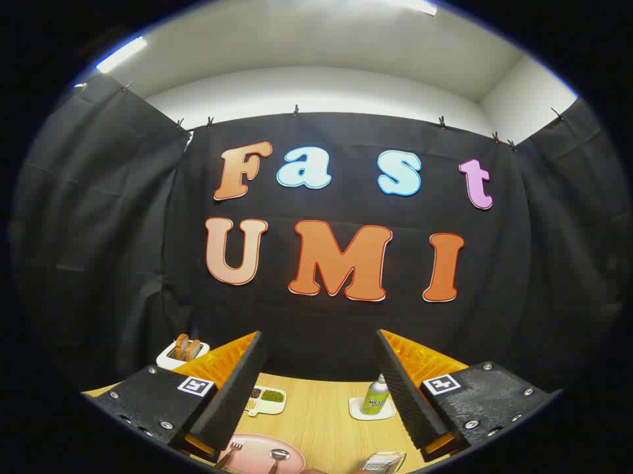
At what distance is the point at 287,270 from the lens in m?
0.789

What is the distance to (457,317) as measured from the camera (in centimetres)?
67.0

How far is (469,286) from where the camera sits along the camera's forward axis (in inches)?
26.85

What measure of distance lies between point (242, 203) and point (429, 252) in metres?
0.777

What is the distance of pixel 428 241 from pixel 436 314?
326 millimetres

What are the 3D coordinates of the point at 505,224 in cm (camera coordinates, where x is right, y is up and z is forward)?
(84.2, 7.9, 68.9)

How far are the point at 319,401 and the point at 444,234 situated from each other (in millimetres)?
818

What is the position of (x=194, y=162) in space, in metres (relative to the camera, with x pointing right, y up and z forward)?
(-0.633, 0.449, 0.936)

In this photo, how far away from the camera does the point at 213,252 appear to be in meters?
0.840

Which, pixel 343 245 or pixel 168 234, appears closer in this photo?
pixel 343 245

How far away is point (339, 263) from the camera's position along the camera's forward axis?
76.2 centimetres

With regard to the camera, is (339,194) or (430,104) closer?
(339,194)

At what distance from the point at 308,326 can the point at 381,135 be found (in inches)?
38.16

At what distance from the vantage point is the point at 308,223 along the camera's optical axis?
0.799 m

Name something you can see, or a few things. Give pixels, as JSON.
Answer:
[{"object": "white coaster", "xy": [355, 410]}]

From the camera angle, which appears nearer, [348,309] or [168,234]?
[348,309]

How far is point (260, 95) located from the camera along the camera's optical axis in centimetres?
103.3

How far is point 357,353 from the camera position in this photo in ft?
2.308
